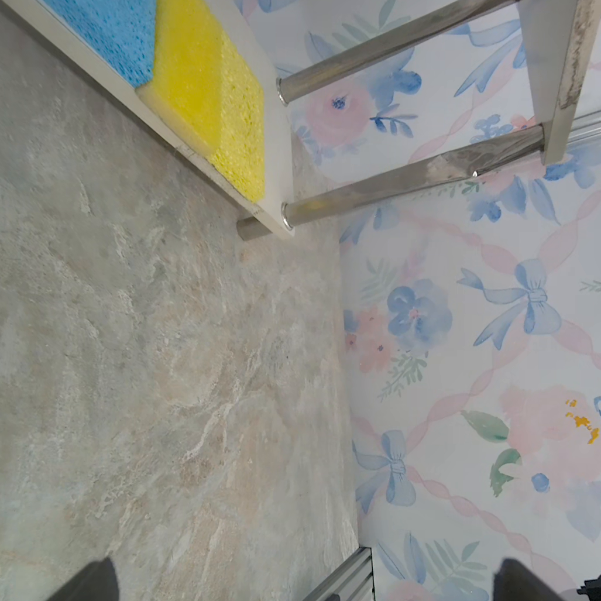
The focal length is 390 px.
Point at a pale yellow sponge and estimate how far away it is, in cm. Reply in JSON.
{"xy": [237, 160], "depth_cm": 35.1}
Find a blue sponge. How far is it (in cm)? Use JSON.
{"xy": [112, 20], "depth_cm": 23.7}
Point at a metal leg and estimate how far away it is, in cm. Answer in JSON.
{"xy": [366, 50], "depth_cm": 44.8}
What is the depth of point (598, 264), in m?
0.719
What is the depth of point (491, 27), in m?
0.576
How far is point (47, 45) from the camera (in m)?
0.285
